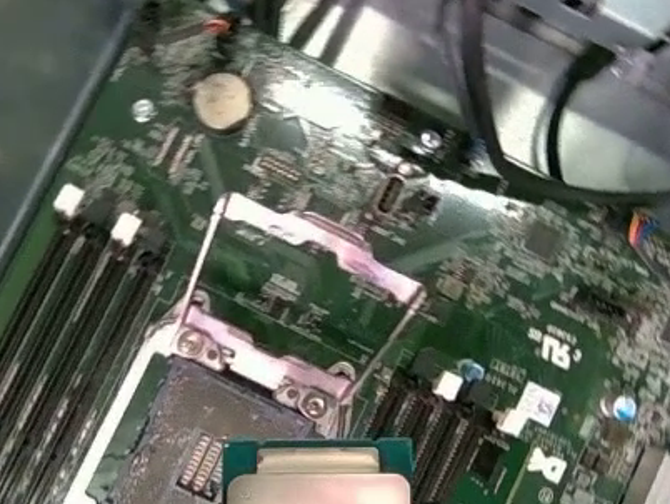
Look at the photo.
In this picture, how far from the camera is pixel column 270, row 115, in m?
About 0.233 m
Say the depth of pixel column 555, row 144. Report lengths in m.
About 0.248 m
What's the range from the camera to pixel column 70, row 15, in m?
About 0.184 m
How far apart, point to point, are pixel column 270, row 115 and pixel column 219, row 146, in m?
About 0.021 m
Quick one: depth of pixel column 149, row 389, in m?
About 0.217 m
What's the z-distance of pixel column 219, row 146 from the camera, in m?
About 0.230 m
From where this photo was taken, how far away is pixel column 550, row 436, in m?
About 0.235 m
Camera distance of pixel column 519, row 398, in m?
About 0.235 m
